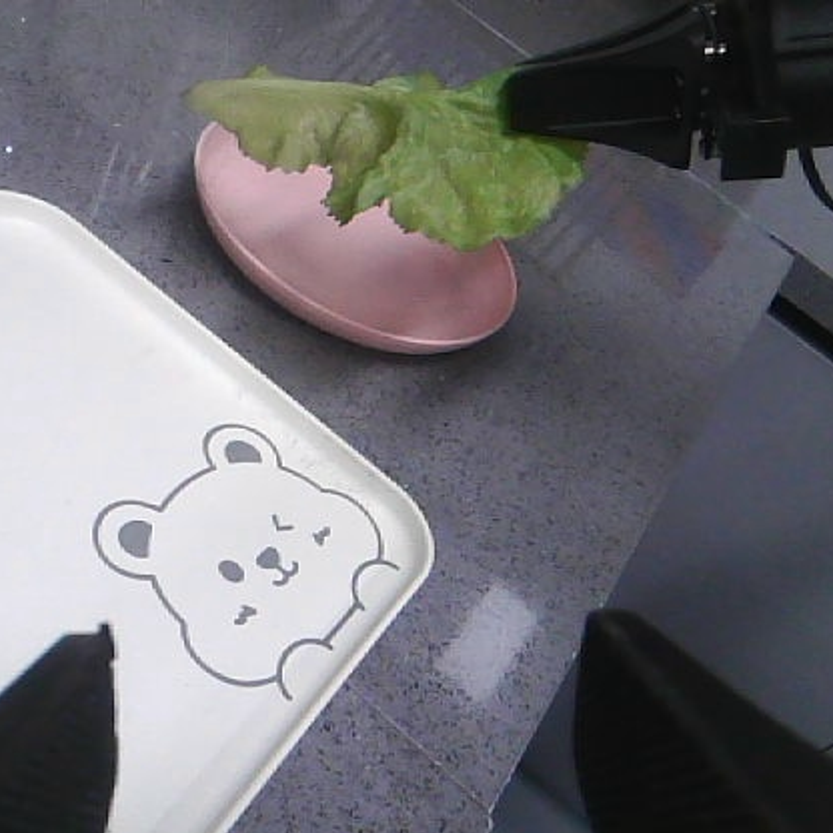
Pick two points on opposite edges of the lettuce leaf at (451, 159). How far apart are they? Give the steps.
True size ≈ 13.9 cm
Opposite edges: (254, 158), (581, 160)
Size in pixels = sqrt((581 - 254)^2 + (160 - 158)^2) = 327 px
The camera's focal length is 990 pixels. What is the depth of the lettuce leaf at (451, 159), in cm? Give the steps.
Distance = focal length * true size / size in pixels = 990 * 13.9 / 327 = 42.1 cm
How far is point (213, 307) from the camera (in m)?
0.482
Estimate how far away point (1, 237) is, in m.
0.446
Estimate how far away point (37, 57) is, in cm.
56.8
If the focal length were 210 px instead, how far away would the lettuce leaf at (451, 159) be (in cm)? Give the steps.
Distance = focal length * true size / size in pixels = 210 * 13.9 / 327 = 8.9 cm
